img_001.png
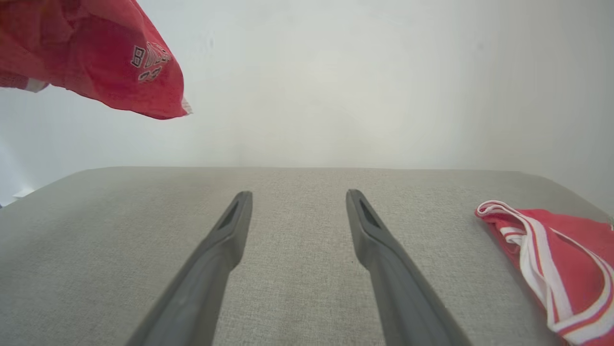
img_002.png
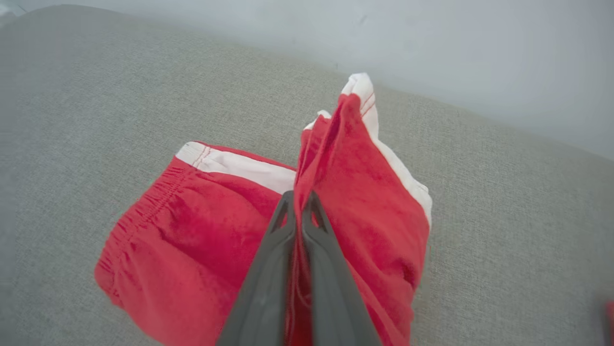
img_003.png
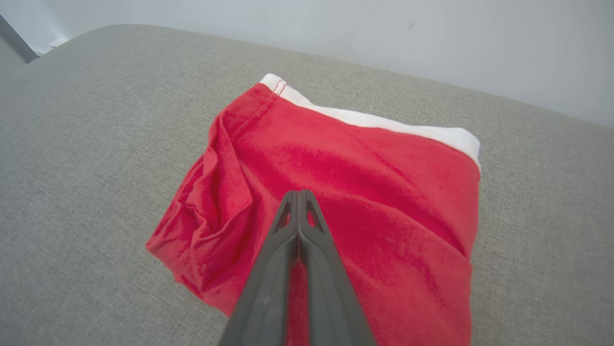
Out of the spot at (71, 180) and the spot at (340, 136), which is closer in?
spot at (340, 136)
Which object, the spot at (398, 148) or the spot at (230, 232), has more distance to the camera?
spot at (398, 148)
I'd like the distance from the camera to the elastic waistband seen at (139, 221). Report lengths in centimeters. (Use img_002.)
14.9
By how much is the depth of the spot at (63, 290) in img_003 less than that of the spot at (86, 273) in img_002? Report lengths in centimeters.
2.4
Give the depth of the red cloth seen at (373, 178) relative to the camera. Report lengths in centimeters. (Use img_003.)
12.8
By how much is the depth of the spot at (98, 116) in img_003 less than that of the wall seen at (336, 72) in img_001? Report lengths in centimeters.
29.3
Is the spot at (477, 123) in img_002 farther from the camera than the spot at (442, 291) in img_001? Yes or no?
Yes.
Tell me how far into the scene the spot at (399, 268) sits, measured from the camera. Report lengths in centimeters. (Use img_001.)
7.0
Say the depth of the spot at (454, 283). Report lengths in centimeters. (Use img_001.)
21.1
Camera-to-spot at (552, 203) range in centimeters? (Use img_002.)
21.7
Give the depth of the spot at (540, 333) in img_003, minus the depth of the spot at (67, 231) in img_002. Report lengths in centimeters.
-6.6
